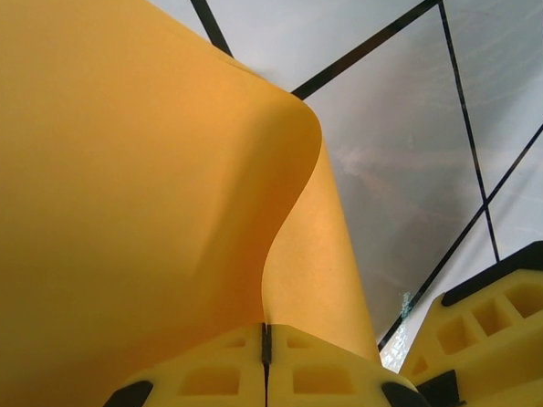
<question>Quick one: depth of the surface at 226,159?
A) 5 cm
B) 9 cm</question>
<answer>B</answer>
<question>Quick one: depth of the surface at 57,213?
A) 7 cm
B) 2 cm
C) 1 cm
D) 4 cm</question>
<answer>A</answer>
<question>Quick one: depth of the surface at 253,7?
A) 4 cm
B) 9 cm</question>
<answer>B</answer>
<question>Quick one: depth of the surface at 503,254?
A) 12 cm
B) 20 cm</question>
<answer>B</answer>
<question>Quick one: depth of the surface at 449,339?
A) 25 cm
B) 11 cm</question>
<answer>B</answer>
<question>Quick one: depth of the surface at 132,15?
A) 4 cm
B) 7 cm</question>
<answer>B</answer>
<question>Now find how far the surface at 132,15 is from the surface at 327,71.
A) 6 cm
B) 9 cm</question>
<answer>A</answer>
